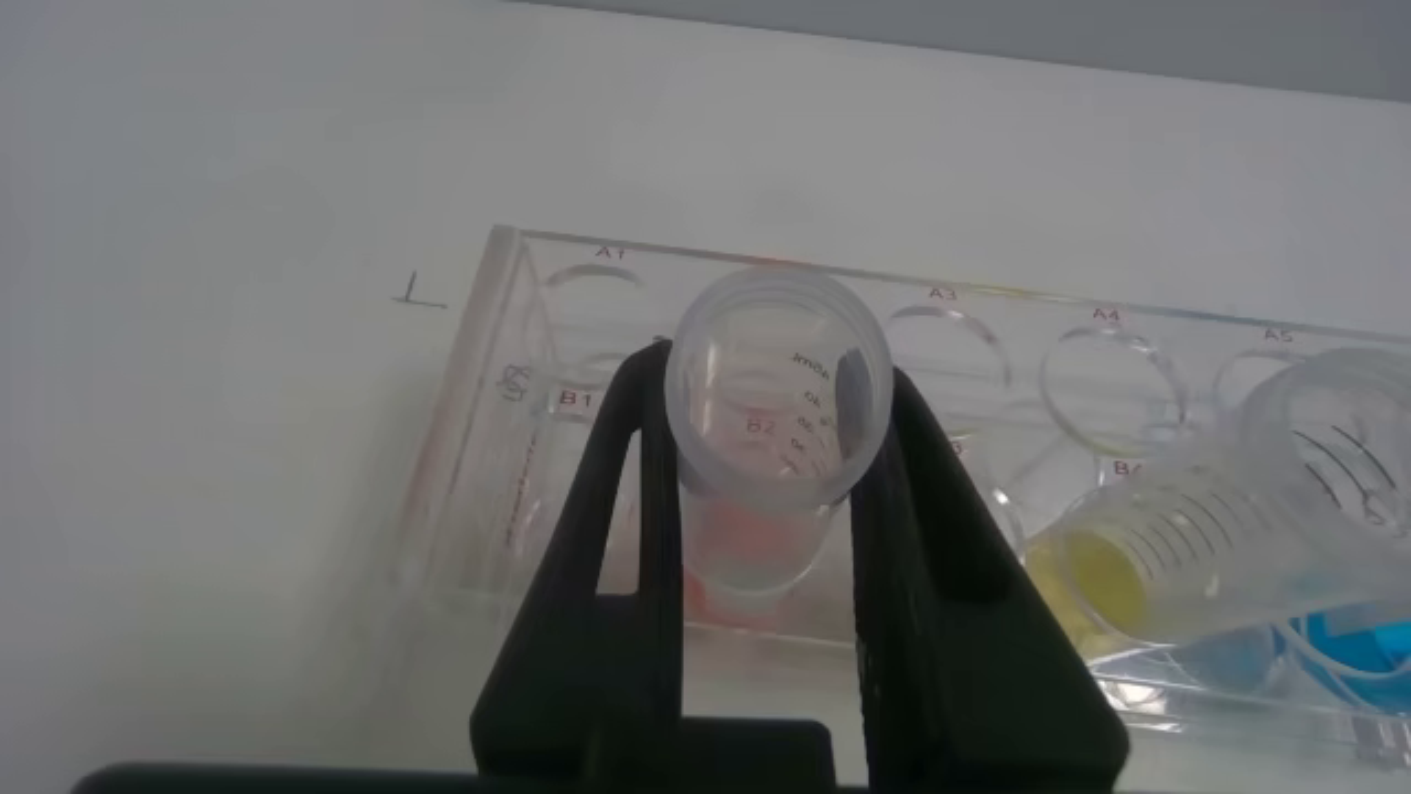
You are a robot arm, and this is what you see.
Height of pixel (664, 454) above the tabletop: 104 millimeters
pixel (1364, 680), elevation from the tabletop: 32 millimeters
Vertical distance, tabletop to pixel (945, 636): 121 millimeters
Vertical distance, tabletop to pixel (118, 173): 0 millimeters
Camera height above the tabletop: 200 millimeters
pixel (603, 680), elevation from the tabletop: 121 millimeters
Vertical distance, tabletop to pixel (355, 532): 0 millimeters
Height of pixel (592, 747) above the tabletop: 124 millimeters
